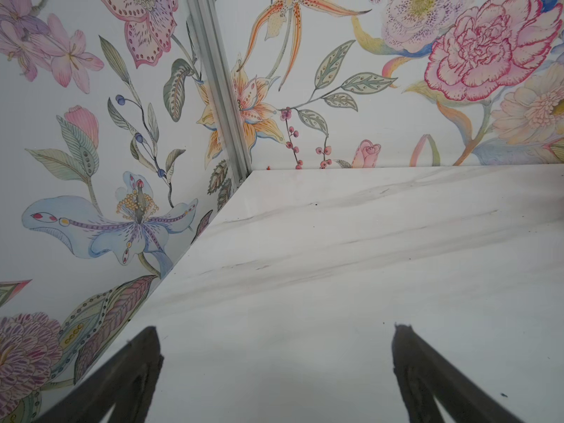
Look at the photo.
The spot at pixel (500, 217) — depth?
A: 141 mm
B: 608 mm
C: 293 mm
C
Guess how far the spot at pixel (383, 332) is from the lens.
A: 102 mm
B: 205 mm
B
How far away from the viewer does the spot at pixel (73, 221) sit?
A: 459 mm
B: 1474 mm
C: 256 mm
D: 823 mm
C
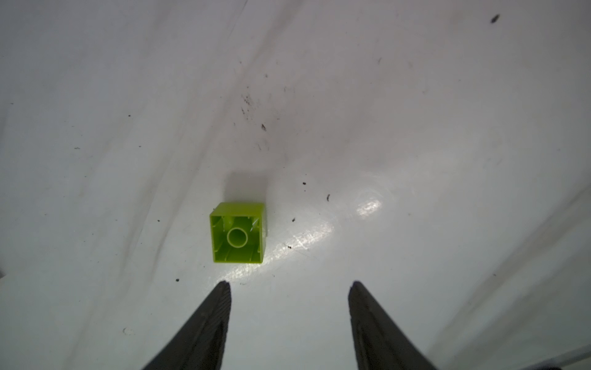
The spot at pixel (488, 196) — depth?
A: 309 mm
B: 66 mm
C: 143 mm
C
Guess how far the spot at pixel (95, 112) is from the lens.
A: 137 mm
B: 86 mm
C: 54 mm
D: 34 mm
A
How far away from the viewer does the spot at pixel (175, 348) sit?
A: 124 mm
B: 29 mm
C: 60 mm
C
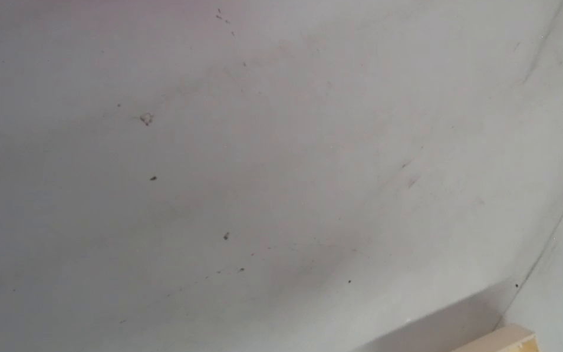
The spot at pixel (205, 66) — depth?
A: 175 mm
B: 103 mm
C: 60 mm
A
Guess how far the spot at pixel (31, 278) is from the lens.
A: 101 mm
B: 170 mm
B
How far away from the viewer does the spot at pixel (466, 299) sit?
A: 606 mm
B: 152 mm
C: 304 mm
B
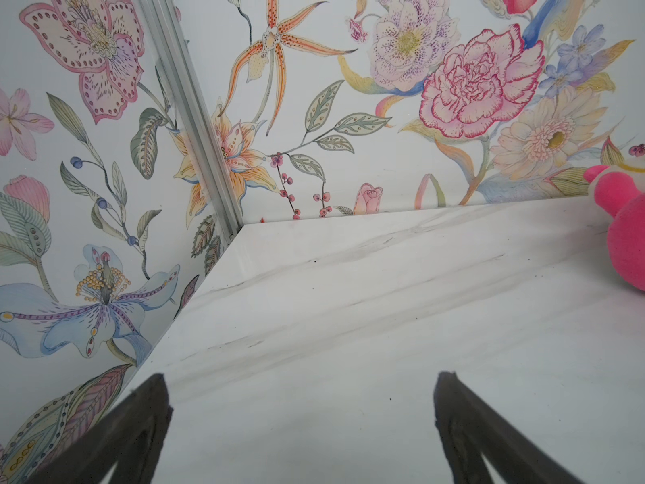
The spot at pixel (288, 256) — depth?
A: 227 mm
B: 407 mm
B
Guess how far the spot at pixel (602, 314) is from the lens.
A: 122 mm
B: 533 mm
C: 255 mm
C
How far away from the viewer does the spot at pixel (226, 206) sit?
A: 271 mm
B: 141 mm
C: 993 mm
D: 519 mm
D
